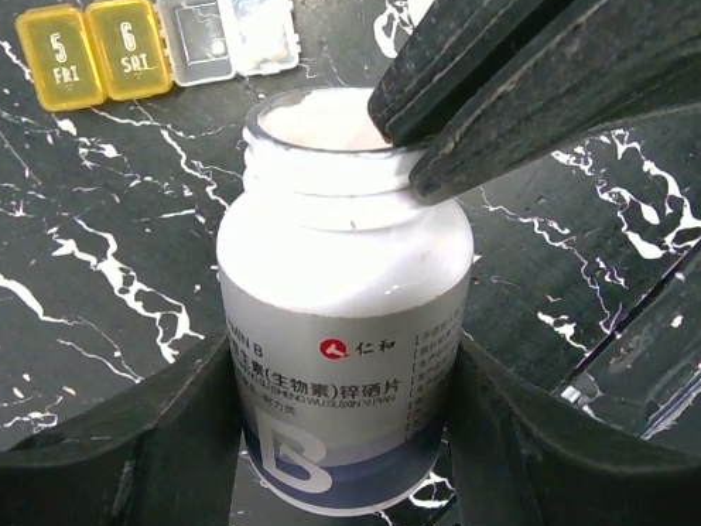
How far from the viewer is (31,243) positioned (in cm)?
28.5

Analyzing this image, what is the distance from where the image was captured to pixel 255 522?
0.349 metres

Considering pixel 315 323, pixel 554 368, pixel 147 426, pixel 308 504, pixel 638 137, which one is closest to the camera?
pixel 147 426

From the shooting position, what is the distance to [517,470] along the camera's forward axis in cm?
7.7

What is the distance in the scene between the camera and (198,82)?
24.5 cm

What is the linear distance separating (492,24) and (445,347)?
0.224ft

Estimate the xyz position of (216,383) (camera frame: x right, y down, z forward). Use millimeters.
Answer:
(-27, 24, 111)

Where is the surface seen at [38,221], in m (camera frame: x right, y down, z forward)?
(-0.159, -0.021, 0.281)

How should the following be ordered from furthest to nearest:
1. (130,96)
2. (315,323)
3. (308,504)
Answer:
(130,96)
(308,504)
(315,323)

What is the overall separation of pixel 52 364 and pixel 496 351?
0.251 meters

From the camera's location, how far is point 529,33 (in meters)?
0.067

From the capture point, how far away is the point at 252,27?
0.239 meters

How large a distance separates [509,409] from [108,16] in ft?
0.759

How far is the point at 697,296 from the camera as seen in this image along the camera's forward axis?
0.323 m

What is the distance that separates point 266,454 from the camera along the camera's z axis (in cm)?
12.3

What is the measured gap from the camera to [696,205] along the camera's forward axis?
0.996 feet

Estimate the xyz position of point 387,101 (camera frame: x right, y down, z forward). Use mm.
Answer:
(5, -24, 81)

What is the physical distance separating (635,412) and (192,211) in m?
0.292

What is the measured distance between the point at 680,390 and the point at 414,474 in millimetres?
289

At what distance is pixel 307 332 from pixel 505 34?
2.40 inches

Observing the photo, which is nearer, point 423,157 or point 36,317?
point 423,157

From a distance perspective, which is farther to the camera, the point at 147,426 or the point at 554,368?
the point at 554,368

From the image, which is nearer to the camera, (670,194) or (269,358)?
(269,358)
